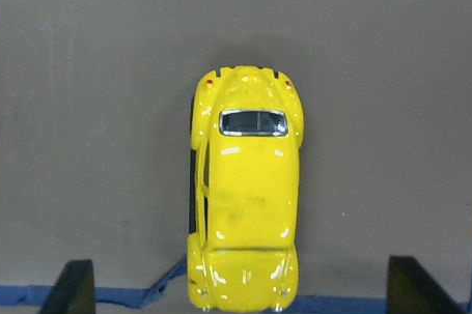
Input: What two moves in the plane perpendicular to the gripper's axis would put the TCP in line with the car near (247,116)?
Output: 0.2 in right, 1.9 in up
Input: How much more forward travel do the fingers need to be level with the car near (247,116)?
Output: roughly 1.3 in
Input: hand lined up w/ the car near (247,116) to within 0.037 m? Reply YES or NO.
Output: NO
